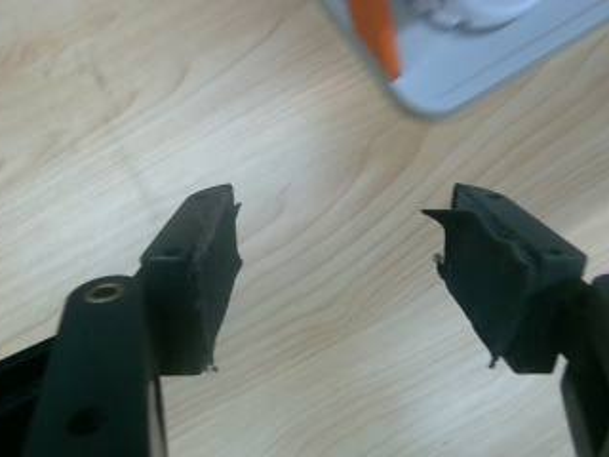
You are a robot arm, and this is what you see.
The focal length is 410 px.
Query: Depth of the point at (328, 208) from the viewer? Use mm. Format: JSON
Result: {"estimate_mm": 222}
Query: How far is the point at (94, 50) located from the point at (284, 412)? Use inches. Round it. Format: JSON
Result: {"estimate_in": 9}
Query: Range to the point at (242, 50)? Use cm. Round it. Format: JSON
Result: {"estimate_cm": 25}
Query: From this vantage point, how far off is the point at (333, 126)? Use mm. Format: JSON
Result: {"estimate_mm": 234}
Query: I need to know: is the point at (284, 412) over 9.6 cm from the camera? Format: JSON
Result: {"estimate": true}
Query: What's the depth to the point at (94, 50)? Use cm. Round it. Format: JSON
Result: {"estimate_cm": 25}
